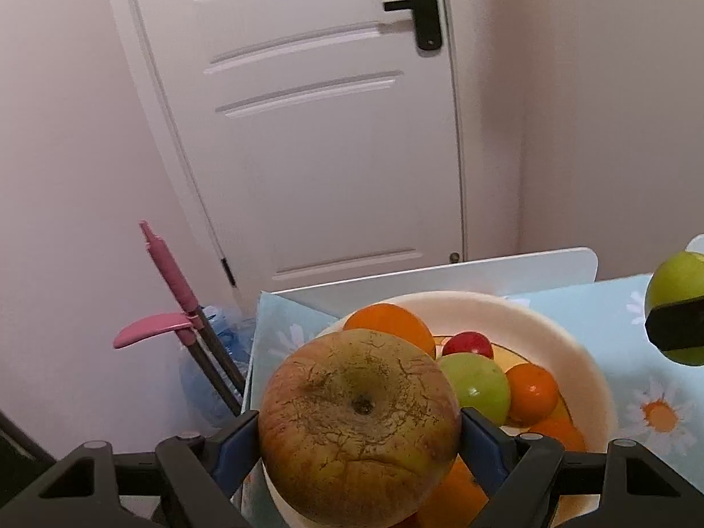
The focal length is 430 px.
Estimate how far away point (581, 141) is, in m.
0.758
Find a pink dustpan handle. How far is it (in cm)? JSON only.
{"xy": [148, 327], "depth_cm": 44.3}
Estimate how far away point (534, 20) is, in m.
0.771
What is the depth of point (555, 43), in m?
0.717
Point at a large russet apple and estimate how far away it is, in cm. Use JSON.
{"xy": [358, 415], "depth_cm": 12.3}
